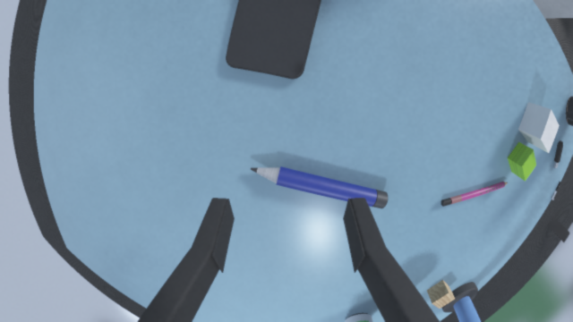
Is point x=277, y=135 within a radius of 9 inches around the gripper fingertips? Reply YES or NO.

YES

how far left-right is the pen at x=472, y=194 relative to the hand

9.1 inches right

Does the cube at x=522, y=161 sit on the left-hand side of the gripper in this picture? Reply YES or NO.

NO

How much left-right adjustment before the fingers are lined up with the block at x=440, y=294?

10.4 inches right

